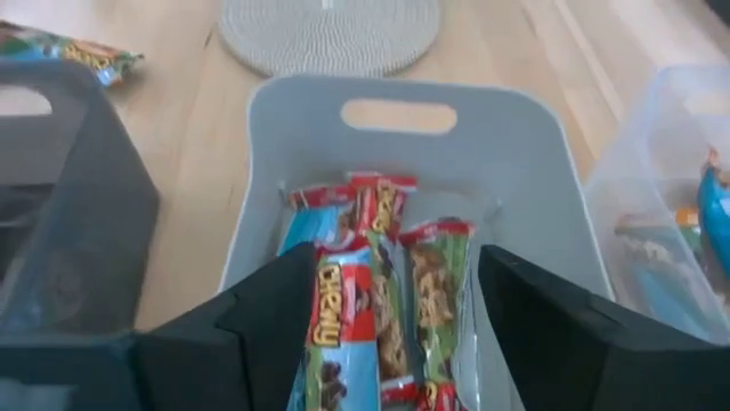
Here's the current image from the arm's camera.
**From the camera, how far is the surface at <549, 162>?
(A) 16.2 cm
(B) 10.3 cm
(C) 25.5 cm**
A

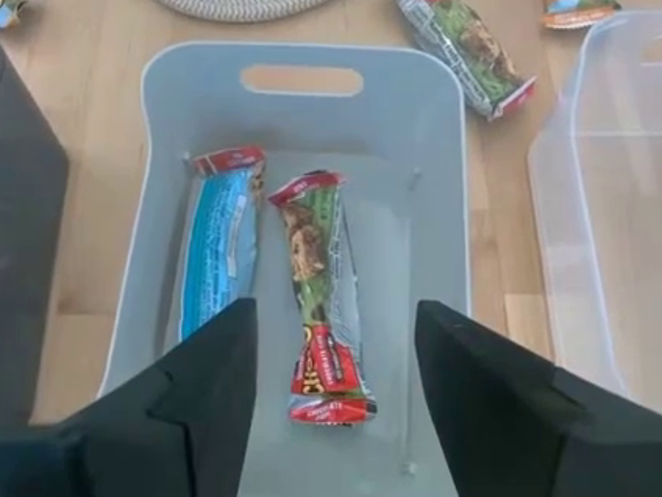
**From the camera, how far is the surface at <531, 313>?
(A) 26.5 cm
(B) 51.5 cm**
A

